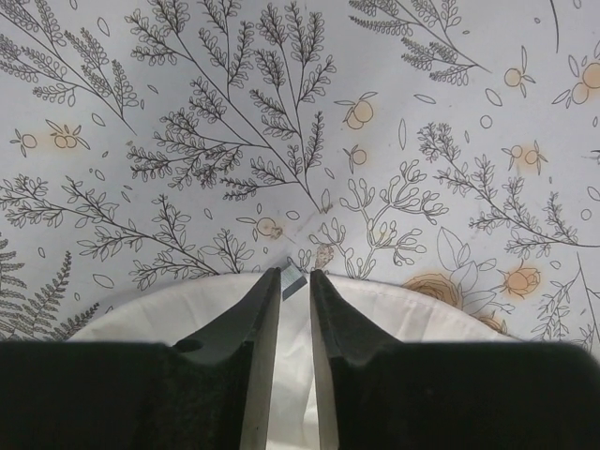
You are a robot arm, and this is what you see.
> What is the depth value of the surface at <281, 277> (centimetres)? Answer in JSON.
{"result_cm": 18.0}
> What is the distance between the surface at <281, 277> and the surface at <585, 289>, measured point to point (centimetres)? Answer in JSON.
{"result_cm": 17.3}
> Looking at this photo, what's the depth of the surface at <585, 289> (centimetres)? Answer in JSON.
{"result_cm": 20.4}
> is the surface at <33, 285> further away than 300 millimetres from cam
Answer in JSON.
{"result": false}
